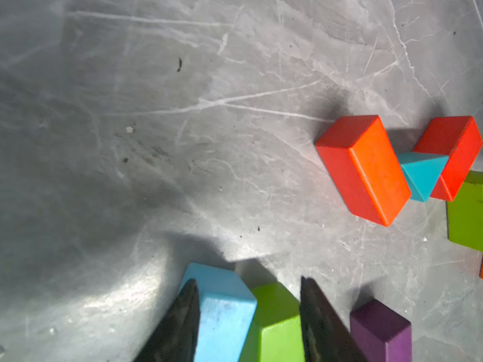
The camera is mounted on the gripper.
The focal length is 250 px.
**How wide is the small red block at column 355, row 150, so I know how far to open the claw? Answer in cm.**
4.0 centimetres

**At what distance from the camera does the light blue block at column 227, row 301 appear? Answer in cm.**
10.3 centimetres

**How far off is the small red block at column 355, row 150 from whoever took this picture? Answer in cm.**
13.9 centimetres

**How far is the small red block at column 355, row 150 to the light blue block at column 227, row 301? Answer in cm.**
9.4 centimetres

